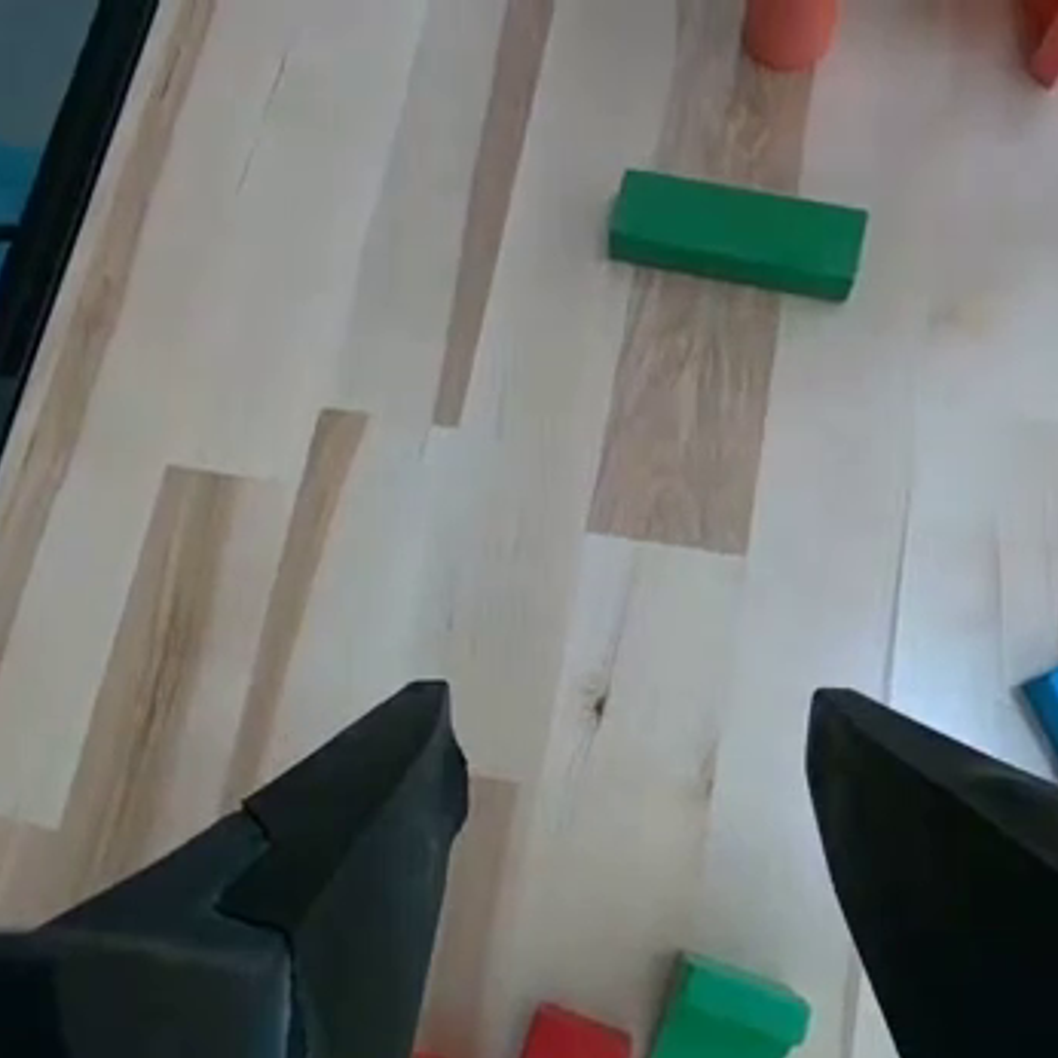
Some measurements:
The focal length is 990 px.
The longest side of the green bar located at x=695, y=227 is approximately 7.3 cm.
Width-wise, the green bar located at x=695, y=227 comes in at 2.7 cm.
The orange cylinder located at x=790, y=50 is at a depth of 31.6 cm.
